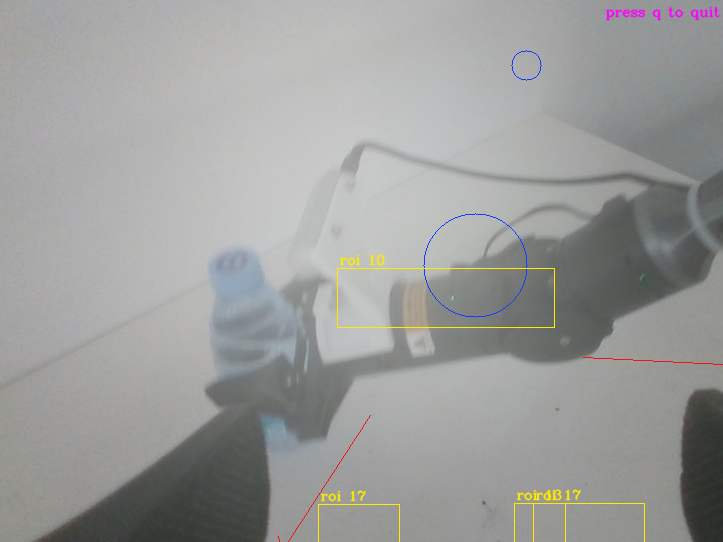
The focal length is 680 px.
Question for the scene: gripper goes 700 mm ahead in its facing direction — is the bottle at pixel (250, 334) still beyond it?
no
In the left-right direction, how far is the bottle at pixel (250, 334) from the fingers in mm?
left: 130 mm
